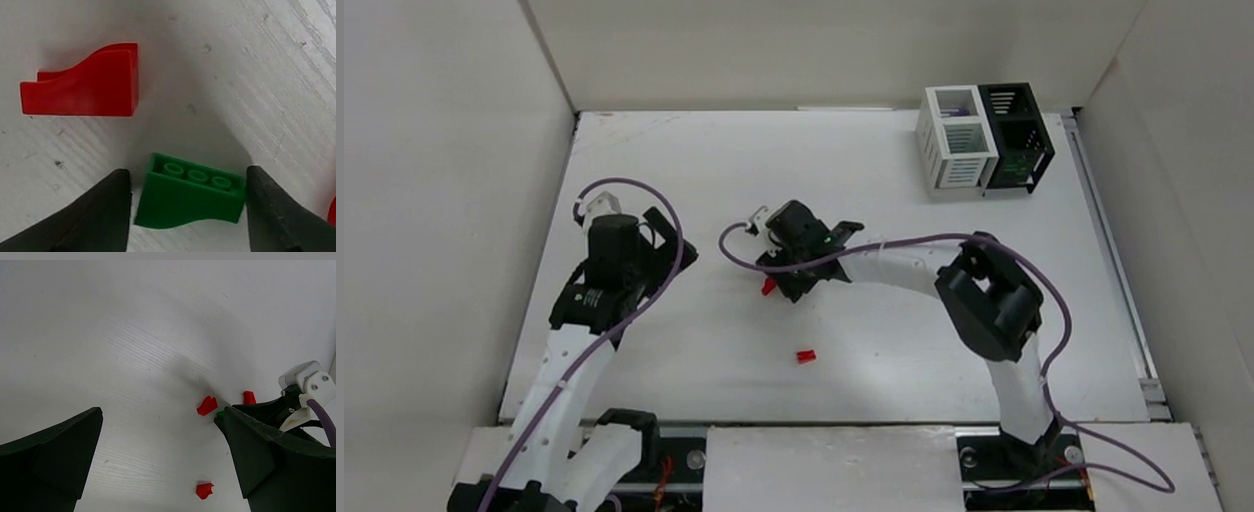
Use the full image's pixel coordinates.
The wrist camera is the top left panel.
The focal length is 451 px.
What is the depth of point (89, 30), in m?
0.14
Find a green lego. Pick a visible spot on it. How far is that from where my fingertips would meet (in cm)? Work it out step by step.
Where the fingertips would meet: at (188, 177), depth: about 14.9 cm
Green lego: at (191, 193), depth: about 14.0 cm
Ahead = object depth - fingertip depth = 14.0 - 14.9 = -0.9 cm
Right of the fingertips: about 0.1 cm
Down from the fingertips: about 0.4 cm
Straight-line distance = sqrt(ahead^2 + right^2 + down^2) = sqrt((-0.9)^2 + 0.1^2 + 0.4^2) = 1.0 cm
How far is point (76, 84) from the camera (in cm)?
12.6
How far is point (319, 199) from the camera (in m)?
0.15
